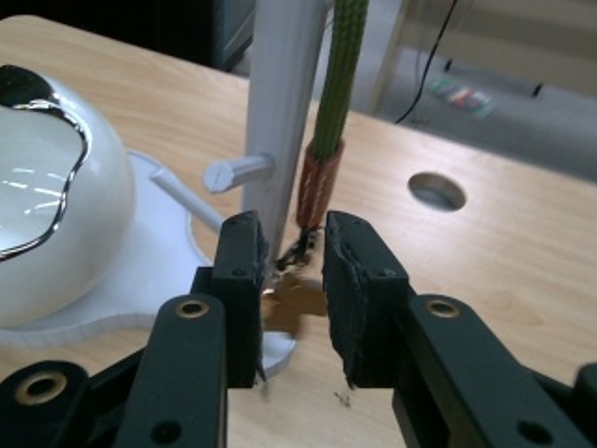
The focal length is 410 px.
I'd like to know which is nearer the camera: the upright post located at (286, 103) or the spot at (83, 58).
upright post located at (286, 103)
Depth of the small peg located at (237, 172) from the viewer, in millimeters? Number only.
95
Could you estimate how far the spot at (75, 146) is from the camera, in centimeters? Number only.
22.6
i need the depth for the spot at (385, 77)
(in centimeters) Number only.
135.9
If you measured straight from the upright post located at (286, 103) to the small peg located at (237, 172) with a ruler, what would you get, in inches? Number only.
1.5
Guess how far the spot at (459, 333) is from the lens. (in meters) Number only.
0.065
